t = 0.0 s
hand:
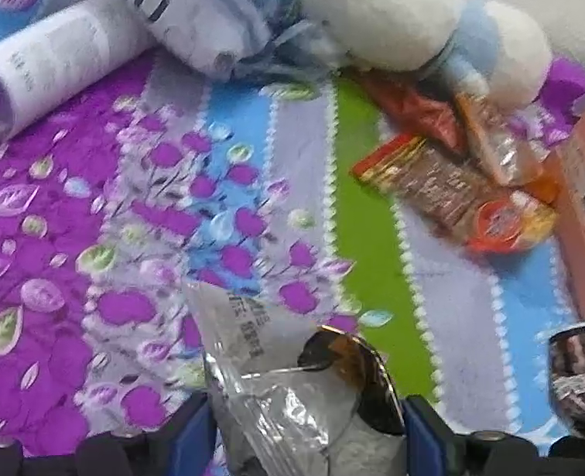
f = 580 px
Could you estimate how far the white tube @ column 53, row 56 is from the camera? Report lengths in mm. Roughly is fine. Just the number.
327
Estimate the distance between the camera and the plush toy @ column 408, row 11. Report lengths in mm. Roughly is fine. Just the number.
418
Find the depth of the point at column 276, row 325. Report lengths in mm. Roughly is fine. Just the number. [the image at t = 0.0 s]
150
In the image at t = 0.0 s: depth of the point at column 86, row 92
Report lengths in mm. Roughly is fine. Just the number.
380
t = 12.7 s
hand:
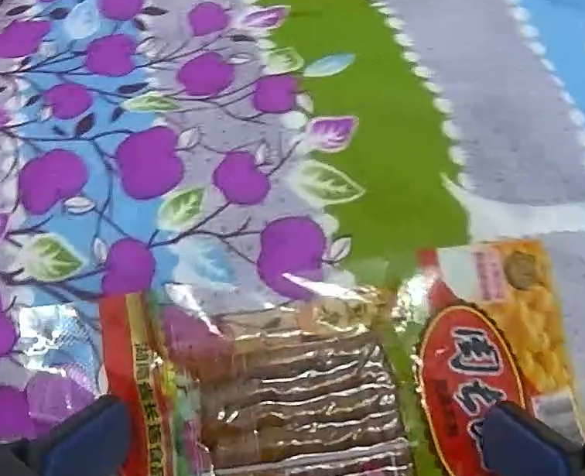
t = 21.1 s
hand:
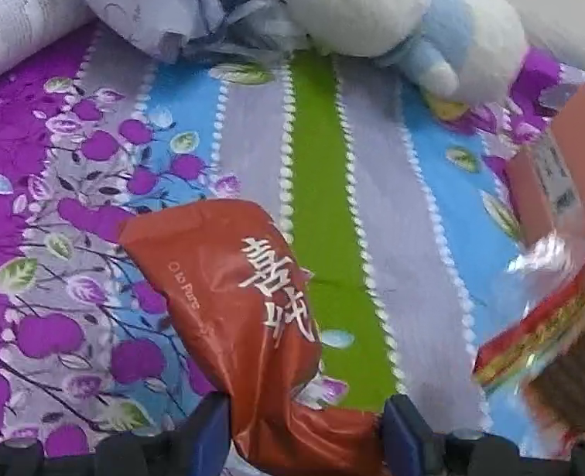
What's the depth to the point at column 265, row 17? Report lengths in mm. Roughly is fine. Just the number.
385
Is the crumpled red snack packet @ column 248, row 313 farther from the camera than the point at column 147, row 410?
no
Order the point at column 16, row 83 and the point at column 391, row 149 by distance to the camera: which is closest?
point at column 16, row 83
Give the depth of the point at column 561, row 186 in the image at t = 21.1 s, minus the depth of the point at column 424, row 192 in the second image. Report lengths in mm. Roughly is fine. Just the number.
223
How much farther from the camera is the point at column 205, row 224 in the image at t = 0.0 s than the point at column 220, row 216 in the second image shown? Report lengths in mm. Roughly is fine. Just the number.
170
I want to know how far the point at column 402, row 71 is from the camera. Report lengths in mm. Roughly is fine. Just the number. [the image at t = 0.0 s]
465
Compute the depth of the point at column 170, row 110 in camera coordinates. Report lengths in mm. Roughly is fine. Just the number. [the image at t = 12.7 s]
189
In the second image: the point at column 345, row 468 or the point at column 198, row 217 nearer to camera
point at column 345, row 468
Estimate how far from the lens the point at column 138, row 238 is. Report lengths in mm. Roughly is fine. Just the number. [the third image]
159
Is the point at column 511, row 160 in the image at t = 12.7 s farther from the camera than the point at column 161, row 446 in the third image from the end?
yes
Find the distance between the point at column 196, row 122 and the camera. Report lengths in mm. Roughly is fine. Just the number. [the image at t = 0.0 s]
389
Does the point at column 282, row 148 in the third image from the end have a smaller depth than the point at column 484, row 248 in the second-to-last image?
no
